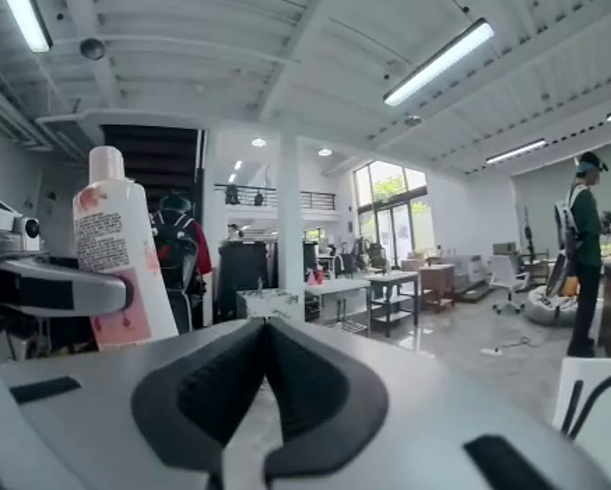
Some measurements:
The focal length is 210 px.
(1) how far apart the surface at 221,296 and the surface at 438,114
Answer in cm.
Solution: It comes to 355.1 centimetres.
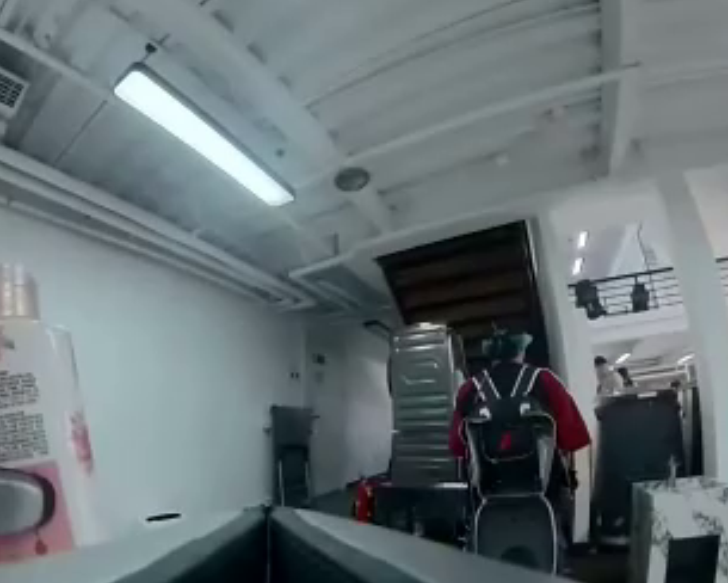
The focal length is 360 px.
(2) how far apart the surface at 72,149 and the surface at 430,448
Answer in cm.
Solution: It comes to 358.5 centimetres.
